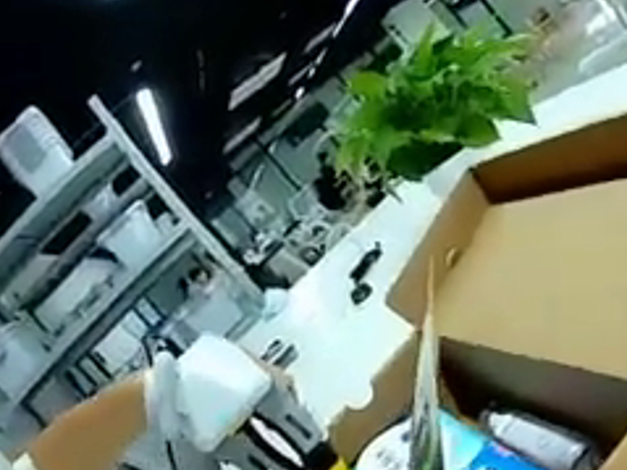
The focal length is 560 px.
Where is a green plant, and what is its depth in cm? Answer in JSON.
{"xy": [442, 101], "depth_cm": 84.2}
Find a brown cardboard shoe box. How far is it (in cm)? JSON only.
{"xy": [575, 253], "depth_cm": 34.9}
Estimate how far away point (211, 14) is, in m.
4.01
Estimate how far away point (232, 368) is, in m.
0.38
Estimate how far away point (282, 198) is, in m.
5.02
